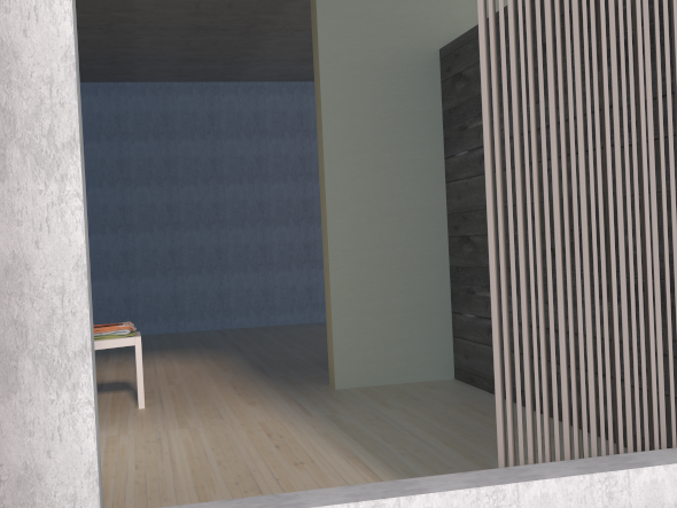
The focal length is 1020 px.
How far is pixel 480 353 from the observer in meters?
6.07

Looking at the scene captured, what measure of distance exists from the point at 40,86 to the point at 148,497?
6.45 feet

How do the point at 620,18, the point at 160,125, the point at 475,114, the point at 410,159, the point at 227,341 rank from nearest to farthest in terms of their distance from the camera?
the point at 620,18 < the point at 475,114 < the point at 410,159 < the point at 227,341 < the point at 160,125

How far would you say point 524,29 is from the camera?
512 centimetres

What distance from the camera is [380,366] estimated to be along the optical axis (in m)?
6.51

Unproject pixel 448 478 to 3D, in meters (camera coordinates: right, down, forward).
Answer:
(0.31, 0.63, 2.83)

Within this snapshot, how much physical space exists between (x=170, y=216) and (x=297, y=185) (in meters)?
1.46

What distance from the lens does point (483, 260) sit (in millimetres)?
5923

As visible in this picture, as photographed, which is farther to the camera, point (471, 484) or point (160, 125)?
point (160, 125)

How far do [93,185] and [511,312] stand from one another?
6.88 meters

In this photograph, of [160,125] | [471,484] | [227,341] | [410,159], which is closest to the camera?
[471,484]

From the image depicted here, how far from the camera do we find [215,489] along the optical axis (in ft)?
13.1

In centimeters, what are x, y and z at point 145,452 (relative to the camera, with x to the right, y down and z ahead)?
(-89, 92, 482)

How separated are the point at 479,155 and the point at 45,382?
3.84m

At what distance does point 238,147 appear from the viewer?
38.0 feet

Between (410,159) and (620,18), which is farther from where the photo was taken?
(410,159)

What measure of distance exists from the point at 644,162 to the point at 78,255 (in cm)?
166

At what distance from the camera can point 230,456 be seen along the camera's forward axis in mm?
4586

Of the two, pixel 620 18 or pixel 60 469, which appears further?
pixel 620 18

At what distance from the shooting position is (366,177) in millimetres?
6483

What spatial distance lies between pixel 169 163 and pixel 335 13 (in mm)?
5356

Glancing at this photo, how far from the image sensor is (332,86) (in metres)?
6.44

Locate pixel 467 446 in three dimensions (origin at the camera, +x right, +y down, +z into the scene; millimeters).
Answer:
(572, 855, 4477)
